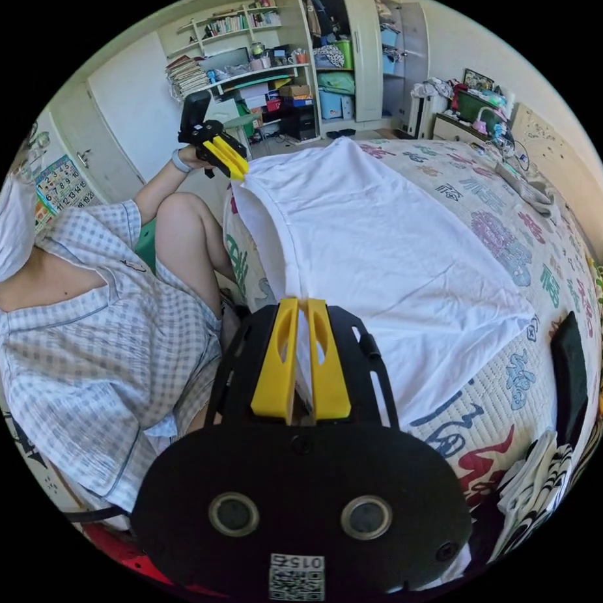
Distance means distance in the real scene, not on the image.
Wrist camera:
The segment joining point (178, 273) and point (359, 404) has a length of 556 mm.
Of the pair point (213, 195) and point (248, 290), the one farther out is point (213, 195).
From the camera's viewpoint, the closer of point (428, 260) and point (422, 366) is point (422, 366).
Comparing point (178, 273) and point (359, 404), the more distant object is point (178, 273).
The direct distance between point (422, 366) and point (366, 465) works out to 198 mm.
